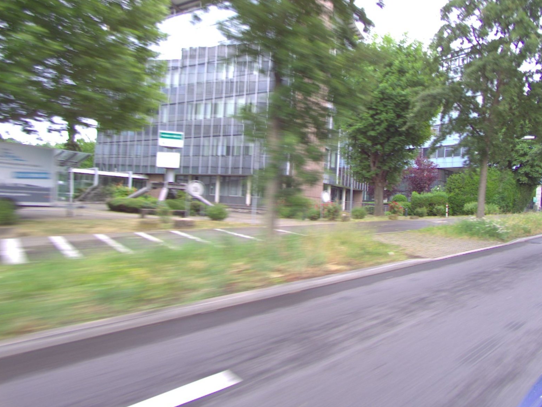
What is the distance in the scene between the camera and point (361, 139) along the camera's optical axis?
72.1ft

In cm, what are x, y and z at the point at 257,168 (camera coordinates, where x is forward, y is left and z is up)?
(813, 32, 79)

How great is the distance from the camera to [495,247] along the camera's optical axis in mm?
11313

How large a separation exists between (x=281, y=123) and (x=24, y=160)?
9706 millimetres

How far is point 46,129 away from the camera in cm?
1452

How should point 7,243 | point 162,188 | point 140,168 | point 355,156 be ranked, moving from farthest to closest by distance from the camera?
point 140,168, point 355,156, point 162,188, point 7,243

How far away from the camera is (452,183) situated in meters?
38.2

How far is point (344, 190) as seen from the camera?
1678 inches

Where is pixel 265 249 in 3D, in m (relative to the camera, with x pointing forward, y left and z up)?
(6.77, 0.11, -0.86)

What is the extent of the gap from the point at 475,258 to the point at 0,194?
43.3 ft

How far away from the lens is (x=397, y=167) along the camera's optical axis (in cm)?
2434

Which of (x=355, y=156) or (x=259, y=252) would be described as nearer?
(x=259, y=252)

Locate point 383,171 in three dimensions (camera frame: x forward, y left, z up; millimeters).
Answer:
(24456, -8025, 2182)

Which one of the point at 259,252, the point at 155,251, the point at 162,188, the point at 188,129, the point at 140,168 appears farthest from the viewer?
the point at 140,168

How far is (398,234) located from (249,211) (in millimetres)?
18510

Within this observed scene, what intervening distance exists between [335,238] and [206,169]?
27313mm

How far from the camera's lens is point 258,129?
7951mm

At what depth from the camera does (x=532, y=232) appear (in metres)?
15.2

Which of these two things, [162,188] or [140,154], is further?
[140,154]

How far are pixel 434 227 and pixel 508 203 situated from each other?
88.2 feet

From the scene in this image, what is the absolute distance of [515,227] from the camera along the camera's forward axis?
48.9 ft

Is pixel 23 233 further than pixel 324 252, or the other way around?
pixel 23 233

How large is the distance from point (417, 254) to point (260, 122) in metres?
5.33
